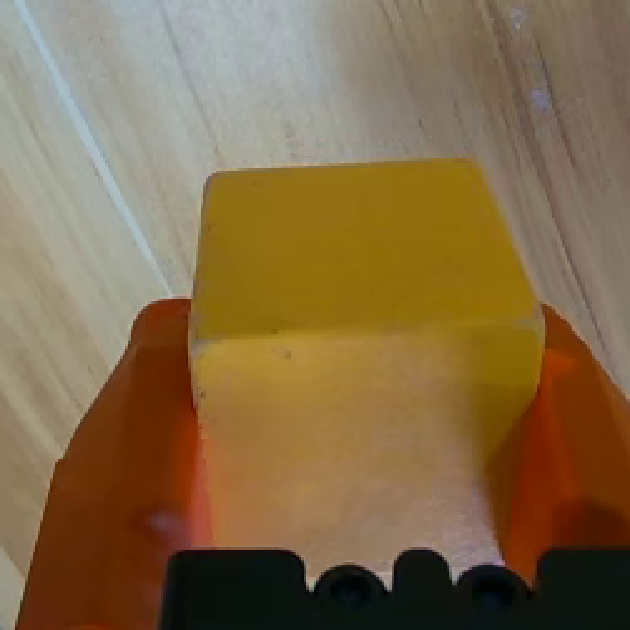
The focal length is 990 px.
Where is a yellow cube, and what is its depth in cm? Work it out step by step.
Location: (365, 327)
Opposite edges: (191, 377), (542, 359)
Span in pixels = sqrt((542 - 191)^2 + (377 - 359)^2) = 351 px
Actual span: about 4.2 cm
Depth = focal length * actual span / span in pixels = 990 * 4.2 / 351 = 11.8 cm
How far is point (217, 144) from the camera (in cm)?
22.9
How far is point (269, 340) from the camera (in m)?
0.114
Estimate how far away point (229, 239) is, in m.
0.128
